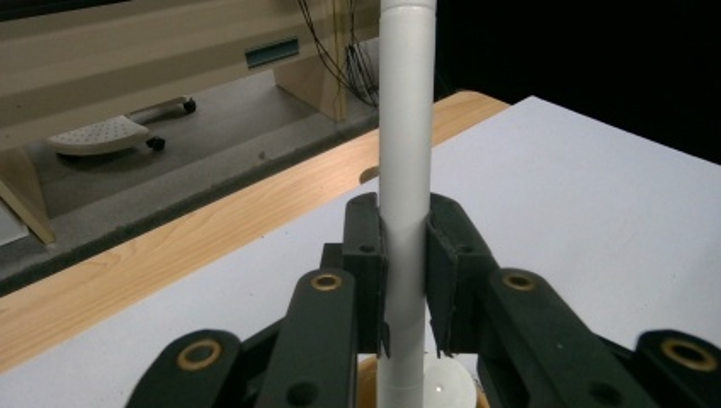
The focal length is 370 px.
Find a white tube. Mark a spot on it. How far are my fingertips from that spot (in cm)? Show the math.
Where the fingertips would meet: at (392, 228), depth ≈ 11.4 cm
White tube: at (405, 196), depth ≈ 8.9 cm
Ahead = object depth − fingertip depth = 8.9 − 11.4 = -2.5 cm
Right of the fingertips ≈ 0.1 cm
Down from the fingertips ≈ -0.9 cm
Distance = √(ahead² + right² + down²) = √((-2.5)² + 0.1² + (-0.9)²) = 2.7 cm
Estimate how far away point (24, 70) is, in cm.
94.2
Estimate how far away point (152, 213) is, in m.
1.282
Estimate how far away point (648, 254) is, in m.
0.287
